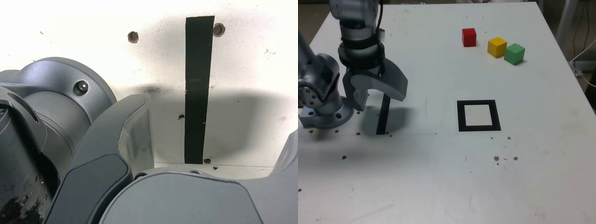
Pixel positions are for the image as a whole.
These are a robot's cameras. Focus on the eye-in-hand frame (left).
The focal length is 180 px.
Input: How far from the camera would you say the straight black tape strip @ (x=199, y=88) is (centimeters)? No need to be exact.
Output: ~16 centimeters
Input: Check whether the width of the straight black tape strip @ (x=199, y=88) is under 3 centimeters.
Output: yes
